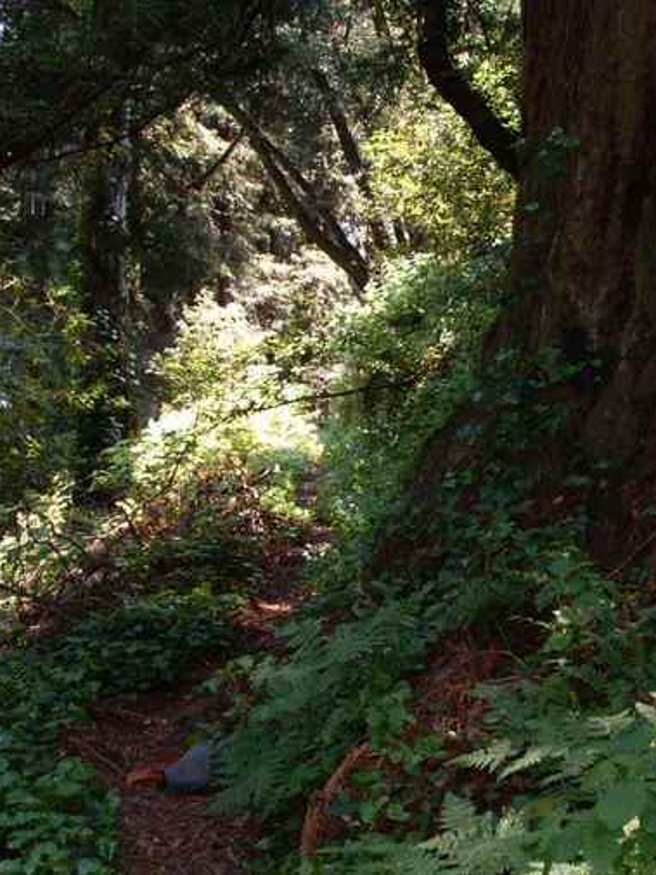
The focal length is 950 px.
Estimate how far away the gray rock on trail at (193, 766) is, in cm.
492.2
